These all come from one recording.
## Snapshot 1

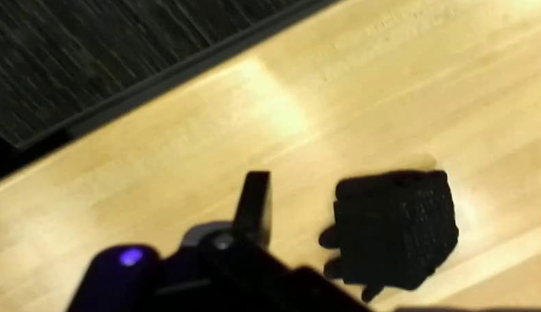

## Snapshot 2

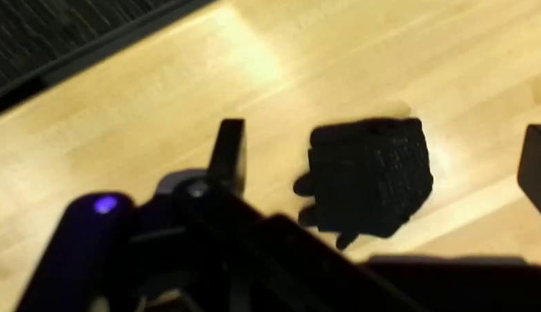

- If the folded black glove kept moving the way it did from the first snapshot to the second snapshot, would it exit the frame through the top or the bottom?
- The top
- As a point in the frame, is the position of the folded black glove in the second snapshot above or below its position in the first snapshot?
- Above
